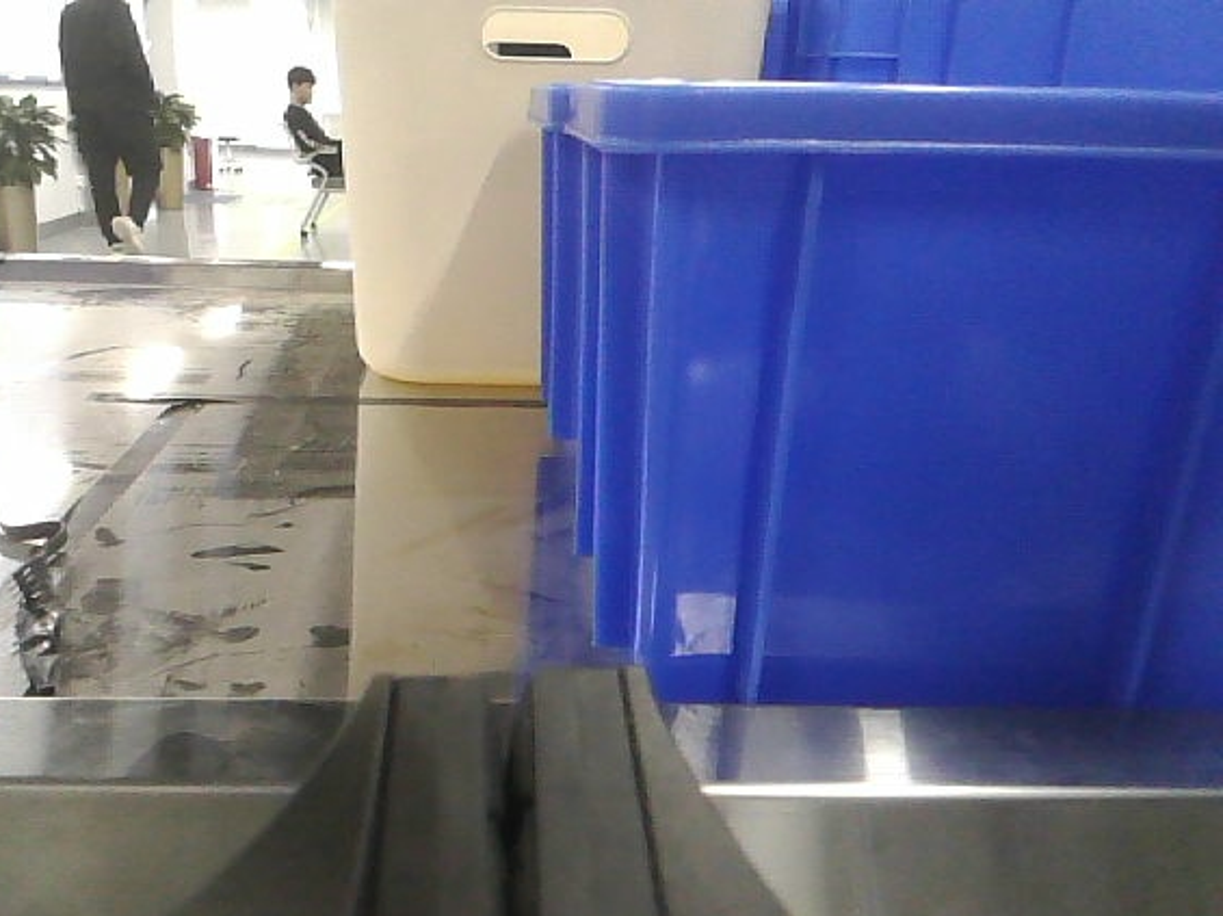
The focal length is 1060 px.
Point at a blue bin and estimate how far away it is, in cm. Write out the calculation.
Location: (899, 423)
Endpoints: (889, 87), (889, 704)
Apparent size = 704 - 87 = 617 px
Actual size ~ 15.8 cm
Distance = focal length * actual size / apparent size = 1060 * 15.8 / 617 = 27.1 cm
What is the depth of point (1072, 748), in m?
0.27
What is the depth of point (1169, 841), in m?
0.25
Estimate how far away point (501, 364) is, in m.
0.63
